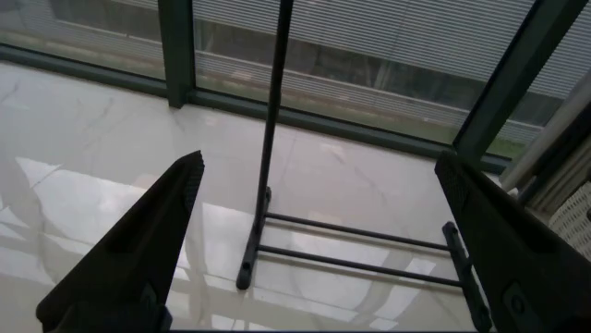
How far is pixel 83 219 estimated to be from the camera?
0.931 m

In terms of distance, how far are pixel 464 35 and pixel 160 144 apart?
1385 mm

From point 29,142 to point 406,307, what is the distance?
1.453 metres

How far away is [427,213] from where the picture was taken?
121.3 centimetres

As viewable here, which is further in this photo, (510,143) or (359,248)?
(510,143)

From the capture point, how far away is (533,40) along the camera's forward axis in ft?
3.816

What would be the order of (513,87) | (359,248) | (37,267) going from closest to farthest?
(37,267)
(359,248)
(513,87)

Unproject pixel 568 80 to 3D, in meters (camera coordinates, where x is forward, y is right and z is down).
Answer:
(1.314, 1.218, -0.398)

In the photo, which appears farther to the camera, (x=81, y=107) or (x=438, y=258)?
(x=81, y=107)

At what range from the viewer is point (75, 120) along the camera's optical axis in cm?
128.9

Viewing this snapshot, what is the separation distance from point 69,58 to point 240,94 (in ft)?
3.113

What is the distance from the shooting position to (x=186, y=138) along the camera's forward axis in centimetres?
131.4

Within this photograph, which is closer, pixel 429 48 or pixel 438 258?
pixel 438 258

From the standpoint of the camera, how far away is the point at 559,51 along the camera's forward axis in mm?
1260

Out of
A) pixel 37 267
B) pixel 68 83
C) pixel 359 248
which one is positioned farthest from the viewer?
pixel 68 83

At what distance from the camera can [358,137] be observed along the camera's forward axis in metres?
1.529

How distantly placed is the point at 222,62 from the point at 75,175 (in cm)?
83.3

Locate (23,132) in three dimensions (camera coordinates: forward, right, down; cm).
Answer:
(118.5, -105.2, -14.9)

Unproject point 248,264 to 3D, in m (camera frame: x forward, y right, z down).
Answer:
(0.861, -0.121, 0.267)

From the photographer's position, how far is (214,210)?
3.415 ft

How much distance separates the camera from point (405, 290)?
0.931 meters

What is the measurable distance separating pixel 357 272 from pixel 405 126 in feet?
2.992

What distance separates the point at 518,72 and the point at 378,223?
84.6 centimetres
